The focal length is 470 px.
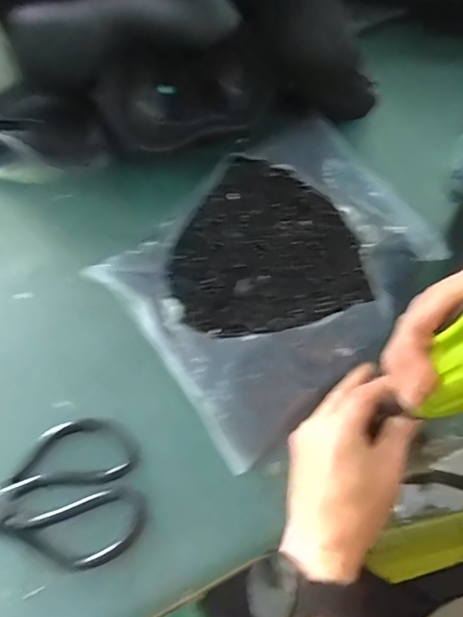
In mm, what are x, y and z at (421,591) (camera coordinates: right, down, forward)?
(177, 264, 446)

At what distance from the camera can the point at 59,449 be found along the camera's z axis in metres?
0.40

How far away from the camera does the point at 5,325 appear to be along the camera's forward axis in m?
0.46

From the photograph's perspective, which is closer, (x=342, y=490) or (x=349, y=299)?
(x=342, y=490)

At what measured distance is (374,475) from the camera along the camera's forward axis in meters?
0.33

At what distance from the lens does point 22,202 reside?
482 mm

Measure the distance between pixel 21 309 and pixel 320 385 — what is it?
296 mm

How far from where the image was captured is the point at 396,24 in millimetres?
573

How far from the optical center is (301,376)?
1.316 feet

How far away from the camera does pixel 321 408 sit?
0.37 m

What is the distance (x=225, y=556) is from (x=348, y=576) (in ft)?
0.35

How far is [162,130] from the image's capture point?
441 millimetres

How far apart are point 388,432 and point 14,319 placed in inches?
13.97

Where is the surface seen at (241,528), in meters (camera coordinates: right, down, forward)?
(0.008, 0.175, 0.381)

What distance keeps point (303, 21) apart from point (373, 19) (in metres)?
0.18

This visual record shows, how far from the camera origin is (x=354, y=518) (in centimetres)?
31.9

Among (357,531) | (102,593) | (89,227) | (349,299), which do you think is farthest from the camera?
(89,227)

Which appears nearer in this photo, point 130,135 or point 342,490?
point 342,490

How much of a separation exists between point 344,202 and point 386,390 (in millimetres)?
189

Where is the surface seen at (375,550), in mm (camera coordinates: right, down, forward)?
(175, 294, 580)

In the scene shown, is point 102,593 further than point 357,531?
Yes

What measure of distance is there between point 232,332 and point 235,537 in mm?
165

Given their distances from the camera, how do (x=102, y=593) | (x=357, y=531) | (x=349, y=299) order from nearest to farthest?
1. (x=357, y=531)
2. (x=102, y=593)
3. (x=349, y=299)
